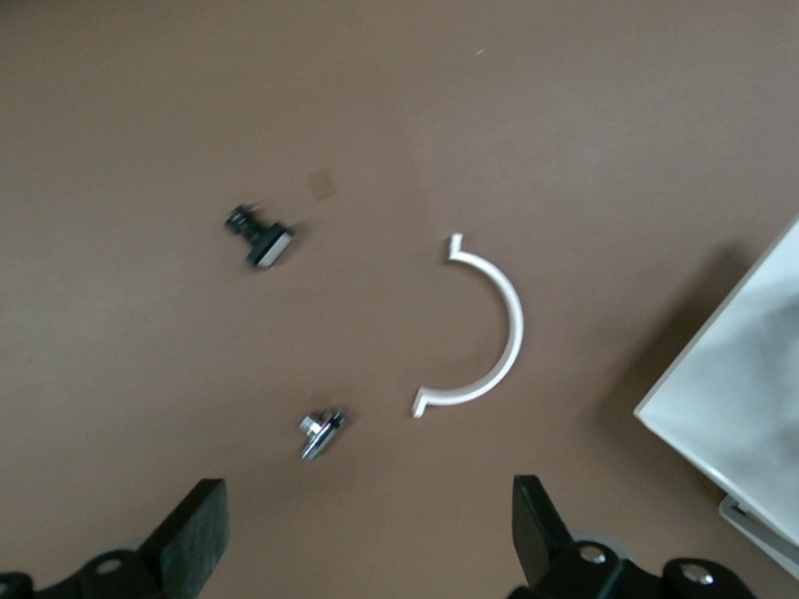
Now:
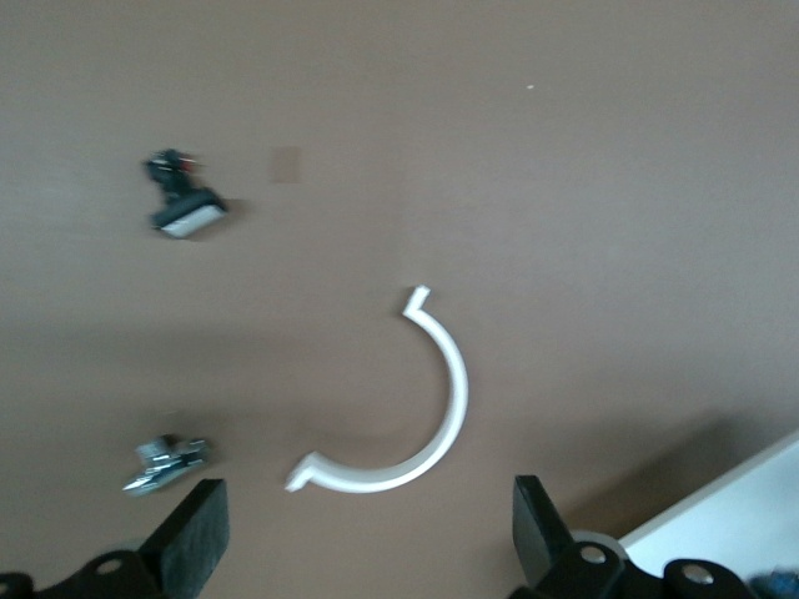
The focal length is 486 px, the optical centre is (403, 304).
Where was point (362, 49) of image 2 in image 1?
[345, 77]
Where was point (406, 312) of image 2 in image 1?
[451, 257]
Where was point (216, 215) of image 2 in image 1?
[288, 240]
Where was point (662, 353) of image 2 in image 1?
[660, 214]
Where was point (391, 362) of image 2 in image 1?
[454, 299]
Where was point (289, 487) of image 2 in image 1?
[415, 415]
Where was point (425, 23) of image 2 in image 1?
[382, 38]
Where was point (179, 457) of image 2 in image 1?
[328, 422]
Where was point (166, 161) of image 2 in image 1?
[240, 215]
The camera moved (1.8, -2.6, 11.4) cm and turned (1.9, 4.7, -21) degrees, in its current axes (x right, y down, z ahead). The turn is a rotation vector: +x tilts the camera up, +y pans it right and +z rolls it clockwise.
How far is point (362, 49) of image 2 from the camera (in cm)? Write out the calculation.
Same point in image 1: (345, 77)
Lens distortion: small
With the camera's turn undone = (345, 77) rotated by (-1.9, -4.7, 21) degrees = (388, 82)
Shift in y = 82 - 49 = 33 px
Pixels from centre = 82 - 304 = -222 px
Depth = (focal length × move down - pixels from centre × move ahead) / shift = (486 × (-2.6) - (-222) × 11.4) / 33 = (-1263.6 - (-2530.8)) / 33 = 1267.2 / 33 = 38.4 cm
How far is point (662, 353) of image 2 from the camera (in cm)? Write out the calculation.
Same point in image 1: (660, 214)
Lens distortion: small
With the camera's turn undone = (660, 214) rotated by (-1.9, -4.7, 21) degrees = (623, 320)
Shift in x = 623 - 662 = -39 px
Pixels from centre = 623 - 403 = 220 px
Depth = (focal length × move right - pixels from centre × move ahead) / shift = (486 × 1.8 - 220 × 11.4) / (-39) = (874.8 - 2508) / (-39) = -1633.2 / (-39) = 41.9 cm
